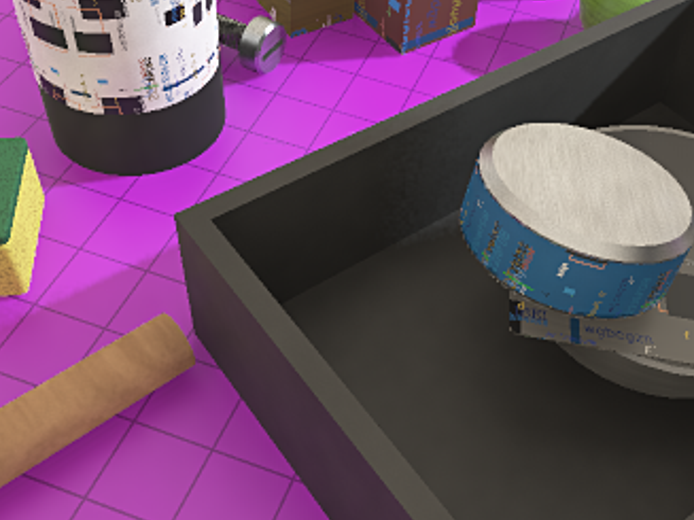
1. What's the distance from my viewpoint to the can at <576, 221>?
(a) 0.299 m (b) 0.622 m (c) 0.144 m
a
2. depth from camera for the spot at <661, 192>
(a) 0.326 m (b) 0.603 m (c) 0.176 m
a
3. Which is more close to camera, the spot at <525, 257> or the spot at <45, 213>?
(a) the spot at <525, 257> (b) the spot at <45, 213>
a
4. Estimate the distance from the camera to the spot at <77, 196>.
(a) 0.440 m (b) 0.849 m (c) 0.228 m (d) 1.638 m
a
